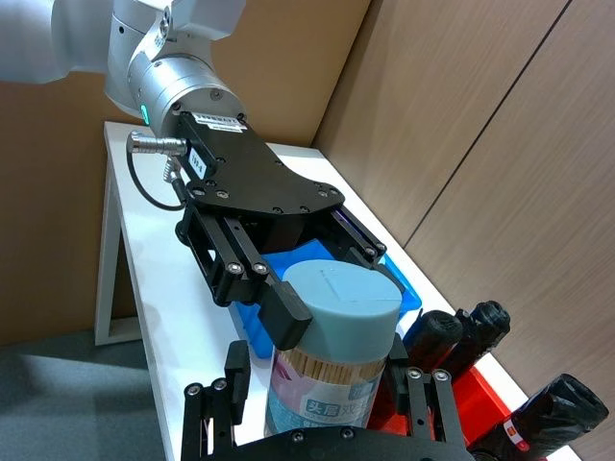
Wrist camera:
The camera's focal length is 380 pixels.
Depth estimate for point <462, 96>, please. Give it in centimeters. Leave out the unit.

63.3

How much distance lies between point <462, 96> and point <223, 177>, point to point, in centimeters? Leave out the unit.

58.4

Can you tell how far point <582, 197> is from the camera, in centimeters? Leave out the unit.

49.3

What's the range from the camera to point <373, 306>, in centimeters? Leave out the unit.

13.3

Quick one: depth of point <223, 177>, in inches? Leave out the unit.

6.9

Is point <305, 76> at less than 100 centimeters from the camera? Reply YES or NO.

YES

